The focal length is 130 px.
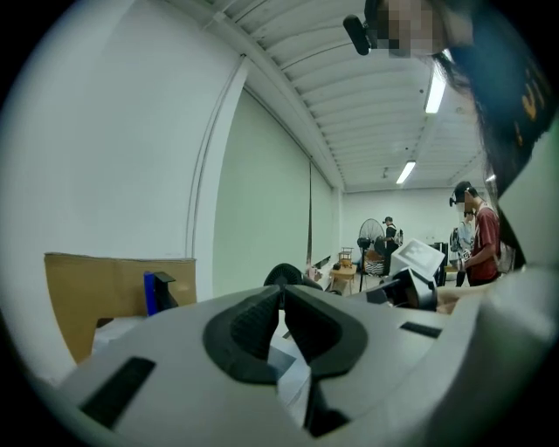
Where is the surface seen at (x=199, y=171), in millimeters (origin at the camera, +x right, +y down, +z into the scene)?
(-372, -236, 530)

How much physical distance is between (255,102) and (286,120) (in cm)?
51.7

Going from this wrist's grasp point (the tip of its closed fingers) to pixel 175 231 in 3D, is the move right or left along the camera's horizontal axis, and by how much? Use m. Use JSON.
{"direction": "left", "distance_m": 0.431}

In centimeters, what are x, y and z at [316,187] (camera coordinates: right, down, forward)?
(70.9, -69.5, 248.4)

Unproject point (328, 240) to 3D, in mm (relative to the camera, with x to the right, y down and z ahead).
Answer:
(1211, 448, 3170)

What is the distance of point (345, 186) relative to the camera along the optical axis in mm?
3897

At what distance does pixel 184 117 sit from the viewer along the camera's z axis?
44.2cm

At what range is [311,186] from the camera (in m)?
2.241

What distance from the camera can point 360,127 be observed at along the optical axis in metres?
1.667

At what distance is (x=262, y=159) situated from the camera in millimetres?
1175

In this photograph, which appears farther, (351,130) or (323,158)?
(323,158)

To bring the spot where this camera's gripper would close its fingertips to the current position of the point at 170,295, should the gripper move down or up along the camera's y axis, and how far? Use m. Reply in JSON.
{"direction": "down", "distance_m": 0.166}

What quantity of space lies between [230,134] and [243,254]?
3.041 feet

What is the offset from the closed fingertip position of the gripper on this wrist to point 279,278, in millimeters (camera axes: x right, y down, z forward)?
(-10, 36, 92)

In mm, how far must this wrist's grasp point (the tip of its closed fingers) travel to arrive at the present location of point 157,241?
548

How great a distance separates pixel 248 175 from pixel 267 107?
0.924 m

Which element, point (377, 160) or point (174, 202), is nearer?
point (174, 202)

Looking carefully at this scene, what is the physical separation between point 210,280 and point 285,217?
107.1 centimetres

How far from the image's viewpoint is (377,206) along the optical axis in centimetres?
347.8

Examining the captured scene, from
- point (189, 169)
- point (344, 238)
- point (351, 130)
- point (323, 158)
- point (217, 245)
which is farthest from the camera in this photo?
point (344, 238)

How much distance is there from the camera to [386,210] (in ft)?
10.981

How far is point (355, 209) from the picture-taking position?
12.343ft

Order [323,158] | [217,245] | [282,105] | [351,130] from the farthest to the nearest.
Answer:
[323,158] > [351,130] > [282,105] > [217,245]

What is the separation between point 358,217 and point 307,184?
2.578 meters

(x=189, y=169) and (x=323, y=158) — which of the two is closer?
(x=189, y=169)

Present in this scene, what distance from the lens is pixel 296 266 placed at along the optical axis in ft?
5.626

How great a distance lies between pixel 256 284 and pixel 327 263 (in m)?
2.592
